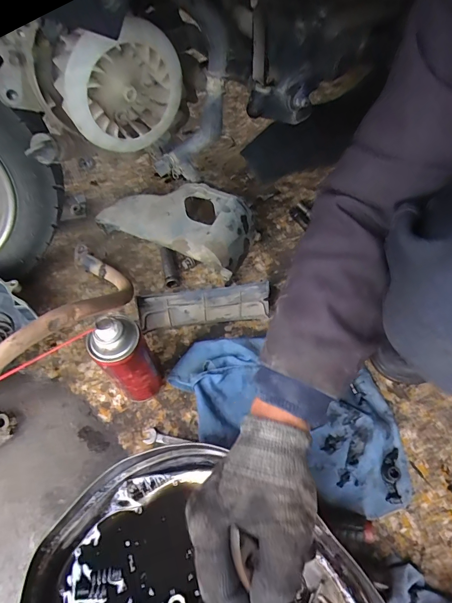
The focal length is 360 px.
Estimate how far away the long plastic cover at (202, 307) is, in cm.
57.2
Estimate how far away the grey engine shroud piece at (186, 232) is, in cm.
62.2
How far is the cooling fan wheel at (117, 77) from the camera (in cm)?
38.7
